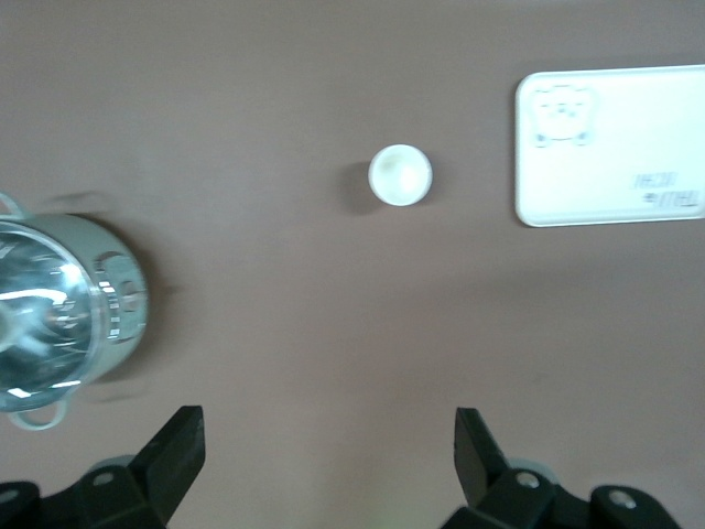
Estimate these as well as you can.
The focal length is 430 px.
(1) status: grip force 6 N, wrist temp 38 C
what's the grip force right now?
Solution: 6 N
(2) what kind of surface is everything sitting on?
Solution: plain greyish-brown flat surface
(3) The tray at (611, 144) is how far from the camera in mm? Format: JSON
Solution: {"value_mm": 632}
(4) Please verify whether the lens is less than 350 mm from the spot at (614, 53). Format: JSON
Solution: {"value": false}
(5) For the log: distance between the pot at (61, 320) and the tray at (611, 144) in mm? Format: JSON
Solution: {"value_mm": 830}
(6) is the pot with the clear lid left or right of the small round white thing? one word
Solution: left
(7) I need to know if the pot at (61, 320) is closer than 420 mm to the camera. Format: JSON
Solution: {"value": false}
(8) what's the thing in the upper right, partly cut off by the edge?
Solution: white rectangular board or tray
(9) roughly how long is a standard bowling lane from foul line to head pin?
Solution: It's about 60 feet, or 18 metres.
